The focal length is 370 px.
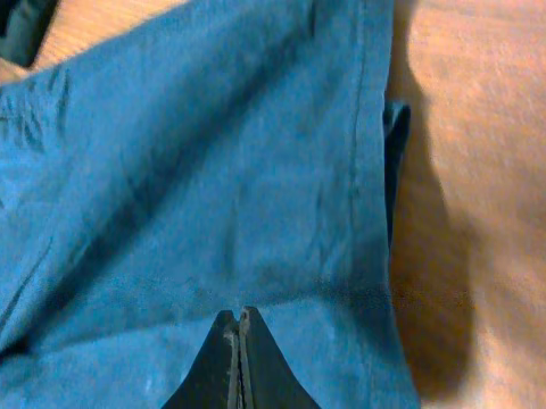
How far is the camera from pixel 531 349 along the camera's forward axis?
13.0 centimetres

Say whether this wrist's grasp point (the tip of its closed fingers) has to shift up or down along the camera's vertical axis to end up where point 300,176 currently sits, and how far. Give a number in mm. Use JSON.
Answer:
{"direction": "up", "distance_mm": 47}

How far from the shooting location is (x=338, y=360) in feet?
0.496

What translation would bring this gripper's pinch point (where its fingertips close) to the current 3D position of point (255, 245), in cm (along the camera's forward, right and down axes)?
(8.1, 0.1, -1.5)

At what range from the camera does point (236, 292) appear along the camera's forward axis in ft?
0.580

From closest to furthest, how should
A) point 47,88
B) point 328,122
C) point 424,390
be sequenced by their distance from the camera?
point 424,390, point 328,122, point 47,88

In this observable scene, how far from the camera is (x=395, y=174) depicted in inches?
6.22

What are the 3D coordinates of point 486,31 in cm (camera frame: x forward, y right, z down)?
(15.2, 8.3, -6.8)

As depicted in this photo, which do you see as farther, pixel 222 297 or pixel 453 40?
pixel 222 297

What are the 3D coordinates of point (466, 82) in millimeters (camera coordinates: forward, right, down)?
(152, 75, -48)

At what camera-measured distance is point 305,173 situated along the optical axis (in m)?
0.173

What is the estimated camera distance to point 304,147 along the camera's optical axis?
6.91 inches

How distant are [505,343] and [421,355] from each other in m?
0.027

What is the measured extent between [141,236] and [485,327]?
6.51 inches

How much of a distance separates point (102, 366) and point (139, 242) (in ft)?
0.240

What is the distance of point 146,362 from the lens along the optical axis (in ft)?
0.624

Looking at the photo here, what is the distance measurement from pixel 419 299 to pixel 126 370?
153 millimetres

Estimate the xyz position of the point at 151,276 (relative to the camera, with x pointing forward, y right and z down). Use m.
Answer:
(0.199, -0.067, 0.040)

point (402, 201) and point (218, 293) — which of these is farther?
point (218, 293)

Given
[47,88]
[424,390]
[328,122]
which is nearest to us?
[424,390]

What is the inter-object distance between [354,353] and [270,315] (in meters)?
0.039

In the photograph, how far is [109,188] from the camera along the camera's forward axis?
0.681 ft

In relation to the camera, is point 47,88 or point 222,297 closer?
point 222,297

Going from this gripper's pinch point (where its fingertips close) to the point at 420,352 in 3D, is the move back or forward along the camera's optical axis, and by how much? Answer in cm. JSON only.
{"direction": "forward", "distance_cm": 4.9}

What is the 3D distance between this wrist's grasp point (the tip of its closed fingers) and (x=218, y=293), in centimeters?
8.9

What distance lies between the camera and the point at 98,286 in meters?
0.210

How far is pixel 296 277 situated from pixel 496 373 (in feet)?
0.253
